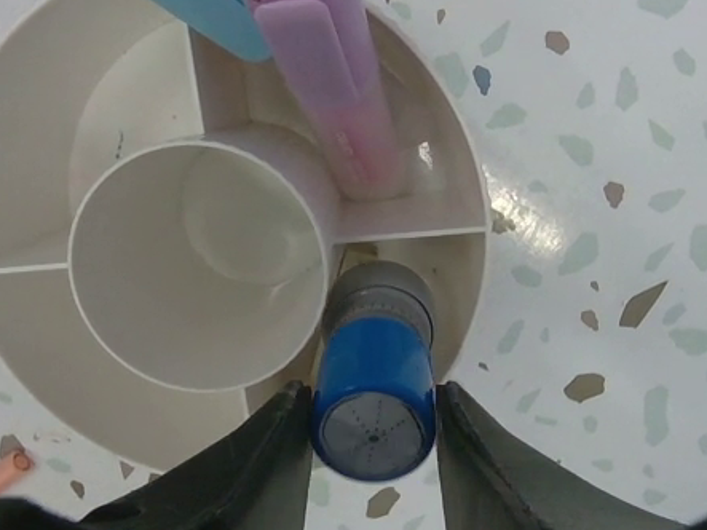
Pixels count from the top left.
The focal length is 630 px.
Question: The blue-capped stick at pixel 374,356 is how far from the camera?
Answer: approximately 5.3 inches

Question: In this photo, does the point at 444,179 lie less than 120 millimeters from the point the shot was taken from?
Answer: no

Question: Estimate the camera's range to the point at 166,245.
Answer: approximately 8.3 inches

